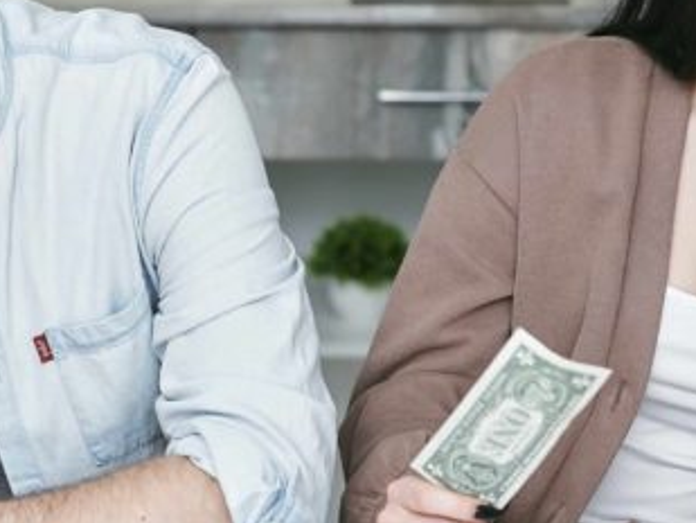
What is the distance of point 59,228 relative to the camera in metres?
1.98

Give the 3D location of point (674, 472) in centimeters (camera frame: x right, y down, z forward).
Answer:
(30, 19, 220)

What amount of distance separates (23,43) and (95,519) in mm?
465

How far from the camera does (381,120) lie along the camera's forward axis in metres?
3.55

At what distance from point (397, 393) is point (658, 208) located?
30 centimetres

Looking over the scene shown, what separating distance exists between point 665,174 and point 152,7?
1.44m

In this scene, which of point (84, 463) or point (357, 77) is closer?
point (84, 463)

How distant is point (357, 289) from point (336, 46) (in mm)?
434

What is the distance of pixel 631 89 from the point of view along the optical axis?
222 cm

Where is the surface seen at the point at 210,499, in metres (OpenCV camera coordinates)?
(-0.10, 0.18, 1.77)

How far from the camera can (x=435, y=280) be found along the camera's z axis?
2.14m

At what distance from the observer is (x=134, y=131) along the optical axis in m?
1.98

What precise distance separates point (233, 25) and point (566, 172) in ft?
4.57

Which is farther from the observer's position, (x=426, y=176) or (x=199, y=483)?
(x=426, y=176)

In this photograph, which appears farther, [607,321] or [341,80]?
[341,80]

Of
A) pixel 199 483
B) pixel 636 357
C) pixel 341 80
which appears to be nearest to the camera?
pixel 199 483

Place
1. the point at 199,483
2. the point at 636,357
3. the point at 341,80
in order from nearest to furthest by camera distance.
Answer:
1. the point at 199,483
2. the point at 636,357
3. the point at 341,80

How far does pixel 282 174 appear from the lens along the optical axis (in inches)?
159

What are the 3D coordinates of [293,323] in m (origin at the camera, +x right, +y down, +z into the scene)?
(-0.04, 0.05, 1.90)

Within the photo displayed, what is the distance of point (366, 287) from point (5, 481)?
1.75 meters

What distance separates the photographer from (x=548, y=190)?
2.17m

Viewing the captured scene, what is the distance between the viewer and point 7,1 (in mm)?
2046

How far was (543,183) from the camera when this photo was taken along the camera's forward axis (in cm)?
217
